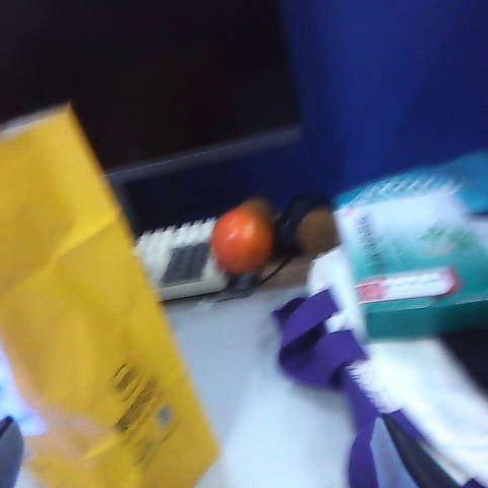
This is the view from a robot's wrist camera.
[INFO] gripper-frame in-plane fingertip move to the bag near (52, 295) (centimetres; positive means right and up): (-9.8, -7.8)
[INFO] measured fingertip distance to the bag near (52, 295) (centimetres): 18.8
